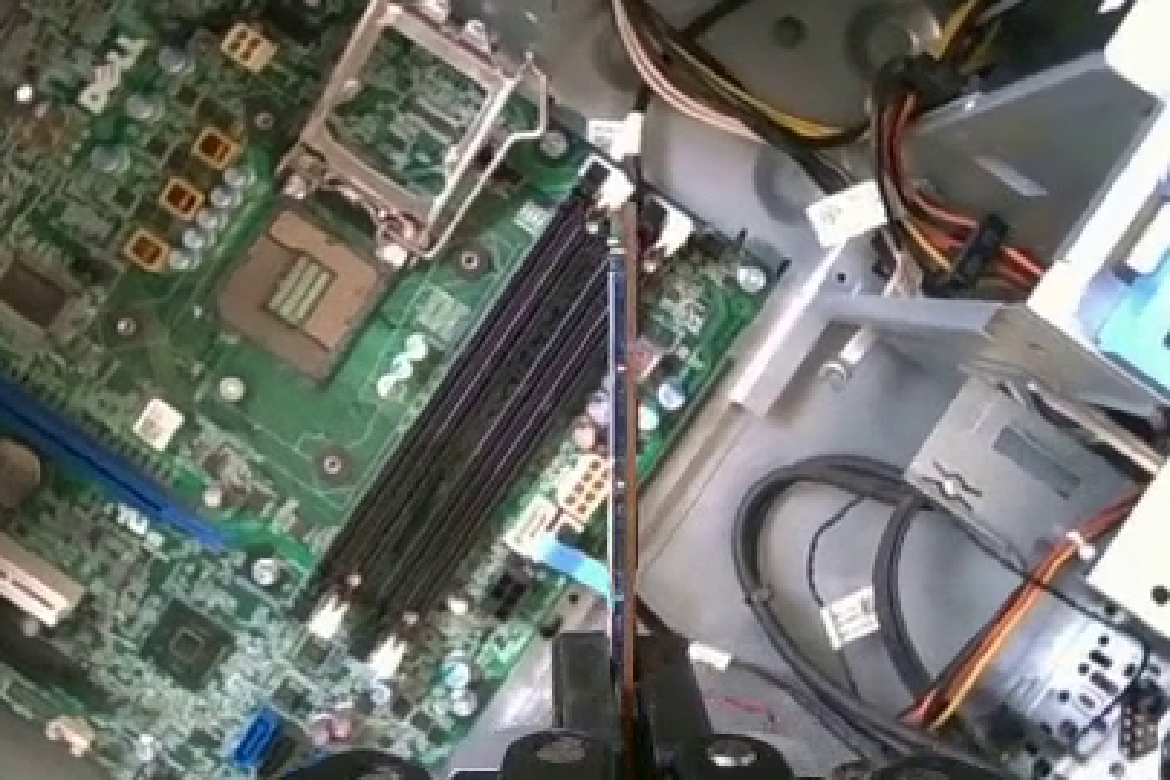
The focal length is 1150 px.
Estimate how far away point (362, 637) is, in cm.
33.7
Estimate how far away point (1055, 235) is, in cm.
30.7
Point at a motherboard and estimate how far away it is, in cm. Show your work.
Pixel: (197, 429)
Endpoints: (24, 711), (476, 34)
Apparent size = sqrt((476 - 24)^2 + (711 - 34)^2) = 814 px
Real size ≈ 24.8 cm
Depth = focal length * real size / apparent size = 1150 * 24.8 / 814 = 35.0 cm
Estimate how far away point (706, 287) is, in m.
0.35
